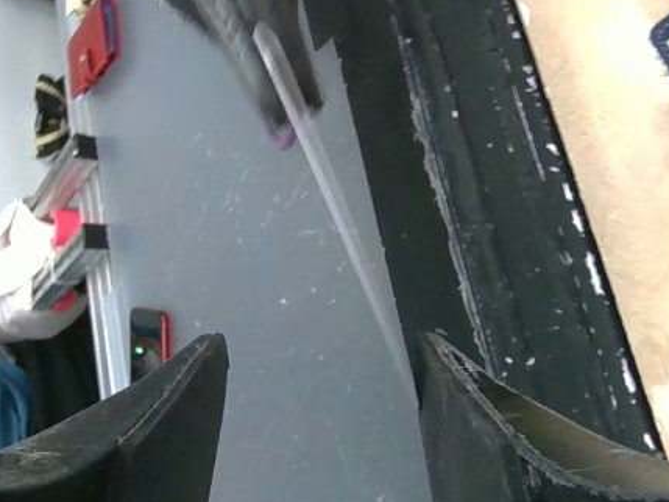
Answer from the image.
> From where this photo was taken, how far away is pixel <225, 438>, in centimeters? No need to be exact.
~47 centimeters
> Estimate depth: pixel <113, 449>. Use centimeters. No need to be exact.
~8 centimeters
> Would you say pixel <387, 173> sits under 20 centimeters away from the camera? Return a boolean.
false
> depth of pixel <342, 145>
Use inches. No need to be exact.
~15 inches
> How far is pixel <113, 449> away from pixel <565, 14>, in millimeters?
~264 millimeters
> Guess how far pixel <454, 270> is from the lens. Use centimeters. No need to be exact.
~30 centimeters
